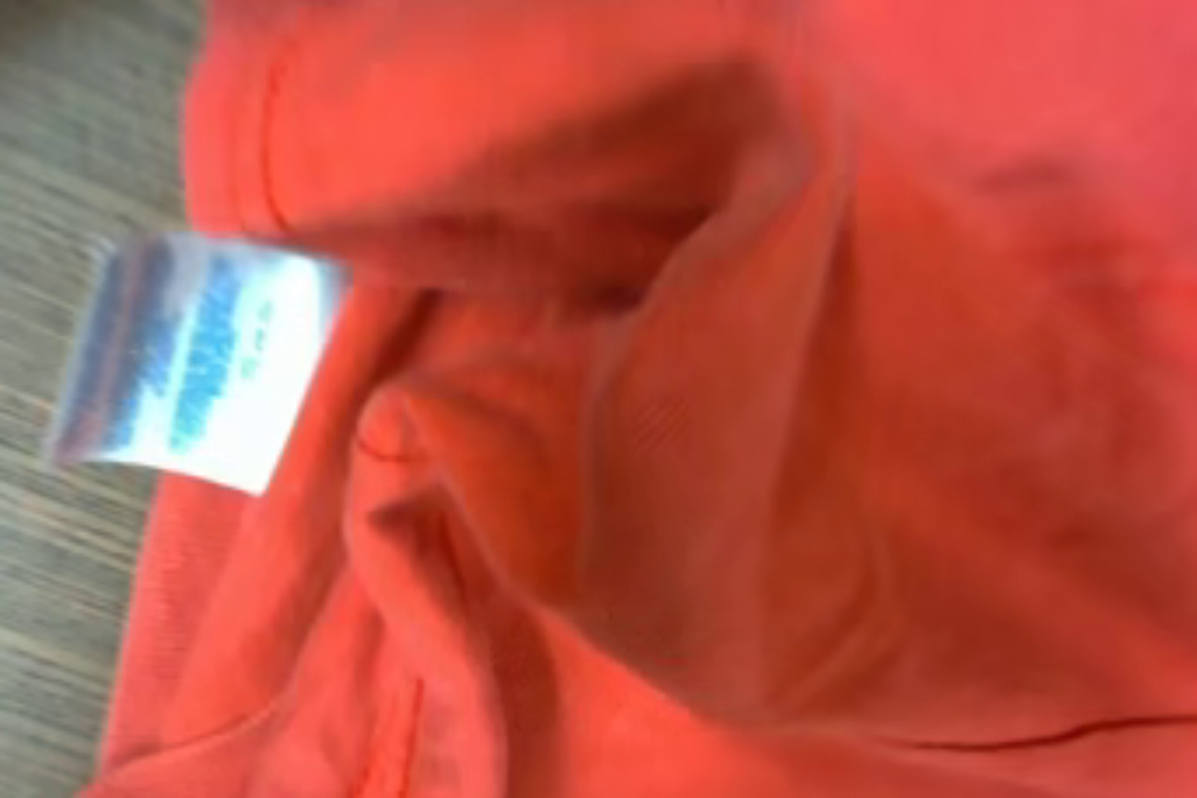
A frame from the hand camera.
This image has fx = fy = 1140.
Question: Would you say the white tag @ (211,309) is wider than 7 centimeters?
Answer: no

Question: Distance of the white tag @ (211,309) relative to the red cloth @ (841,505) (cm)?
Answer: about 9.2 centimeters

Question: Estimate depth: the red cloth @ (841,505). I need it in cm.
Answer: about 16.2 centimeters

Question: Please report the distance between the lens and the white tag @ (211,309). I need it in cm.
Answer: about 15.4 centimeters

